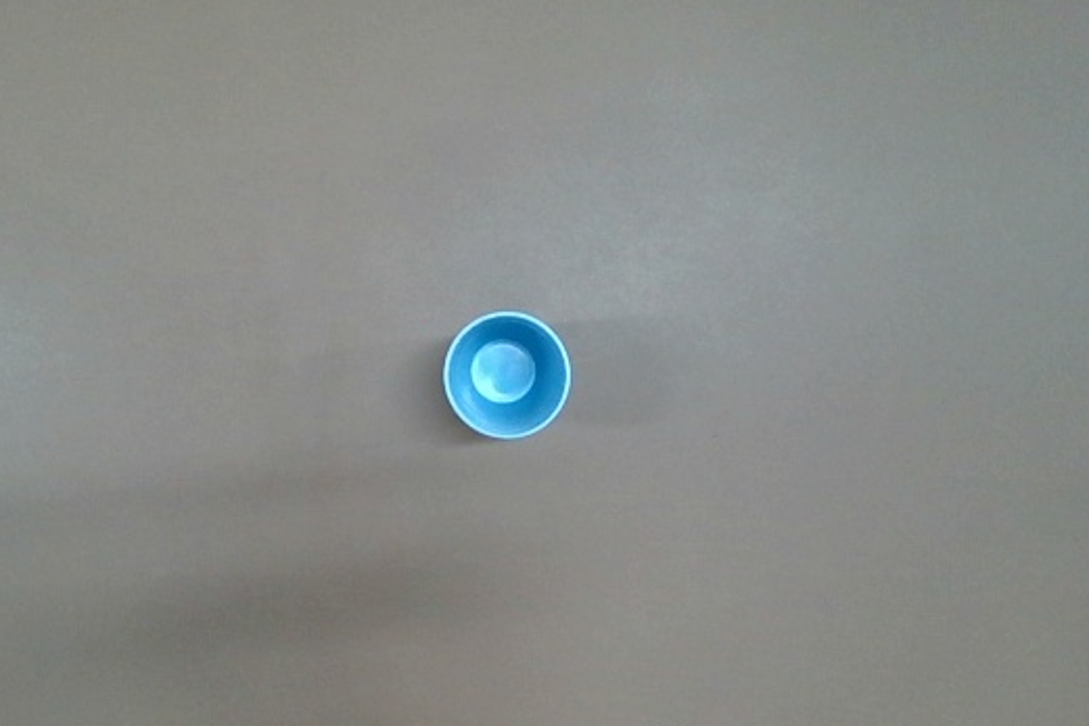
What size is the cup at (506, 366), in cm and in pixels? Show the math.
True size: about 8.6 cm
Opposite edges: (506, 312), (506, 438)
Size in the image = 438 - 312 = 126 px
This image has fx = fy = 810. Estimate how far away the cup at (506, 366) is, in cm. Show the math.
Depth = focal length * true size / size in the image = 810 * 8.6 / 126 = 55.3 cm
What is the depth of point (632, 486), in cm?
61.2
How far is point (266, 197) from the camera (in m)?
0.595
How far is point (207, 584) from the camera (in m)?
0.637
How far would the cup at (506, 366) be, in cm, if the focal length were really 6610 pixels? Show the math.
Depth = focal length * true size / size in the image = 6610 * 8.6 / 126 = 451.2 cm
